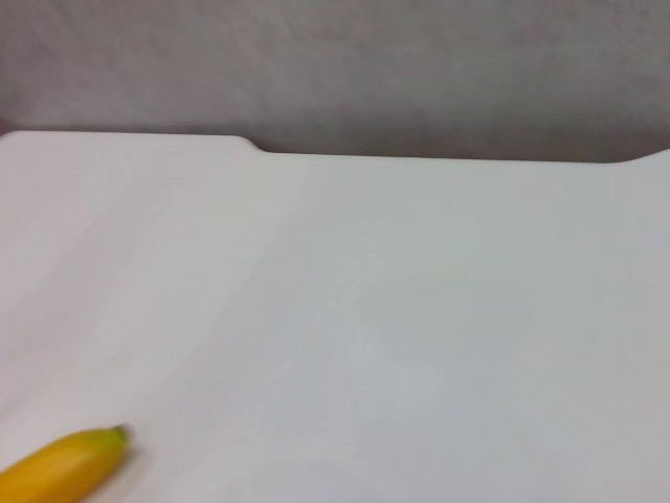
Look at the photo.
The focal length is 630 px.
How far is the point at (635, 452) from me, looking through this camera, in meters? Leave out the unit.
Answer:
0.303
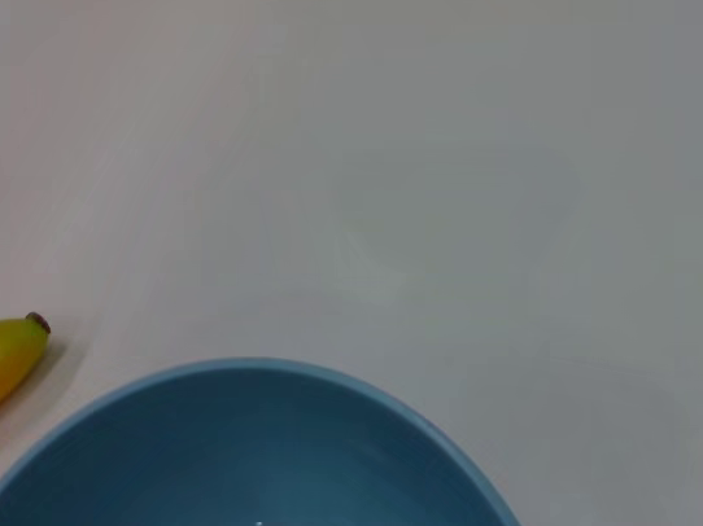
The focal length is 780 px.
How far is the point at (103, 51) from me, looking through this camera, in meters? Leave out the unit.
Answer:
0.475
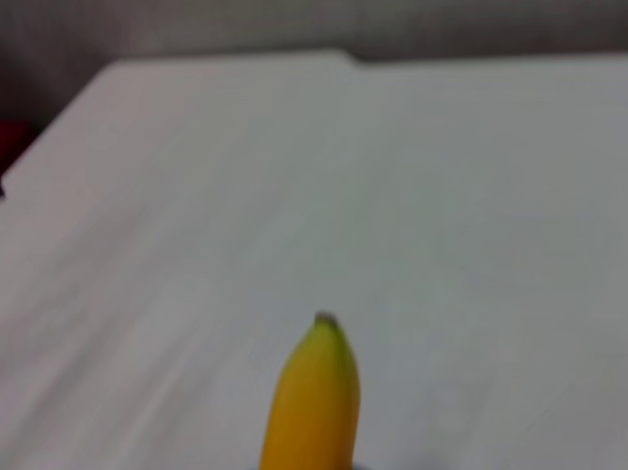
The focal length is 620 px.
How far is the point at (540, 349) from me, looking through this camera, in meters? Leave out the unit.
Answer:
0.325
